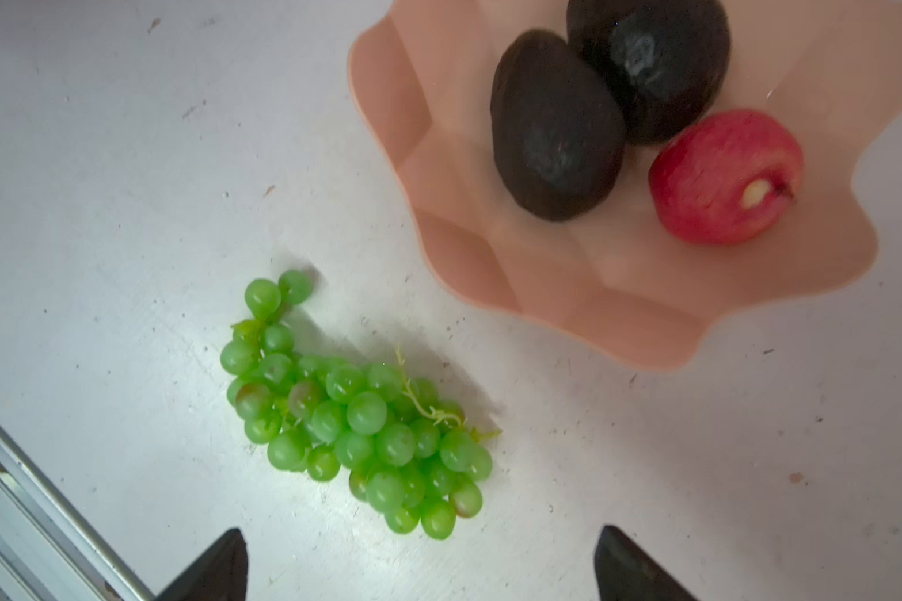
<question>If a divider were set up midway between the red apple at <723, 176> and the aluminium rail at <4, 462>, which compartment would the aluminium rail at <4, 462> end up in, from the camera's view: right or left?</question>
<answer>Left</answer>
<question>Which sideways nudge to the aluminium rail at <4, 462> is the risky one with the red apple at <723, 176> nearby, right or left from the camera's view?</question>
<answer>Right</answer>
